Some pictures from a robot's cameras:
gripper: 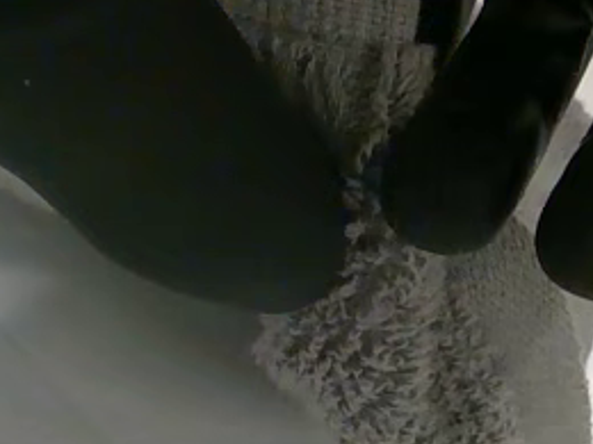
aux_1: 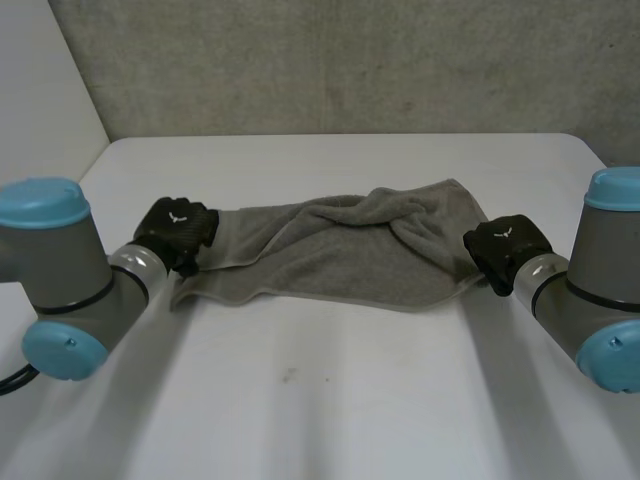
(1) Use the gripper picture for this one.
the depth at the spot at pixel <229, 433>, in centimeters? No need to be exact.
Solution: 19 cm.
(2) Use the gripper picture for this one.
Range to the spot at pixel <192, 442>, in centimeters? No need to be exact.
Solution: 18 cm.
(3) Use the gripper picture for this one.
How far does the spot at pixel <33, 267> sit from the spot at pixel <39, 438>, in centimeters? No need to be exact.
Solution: 4 cm.
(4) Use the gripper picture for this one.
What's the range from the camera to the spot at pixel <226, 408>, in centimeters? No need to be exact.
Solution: 19 cm.
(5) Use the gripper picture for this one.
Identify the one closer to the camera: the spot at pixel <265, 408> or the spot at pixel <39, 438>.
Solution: The spot at pixel <39, 438>.
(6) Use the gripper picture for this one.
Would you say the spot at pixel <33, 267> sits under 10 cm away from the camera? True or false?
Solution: False.
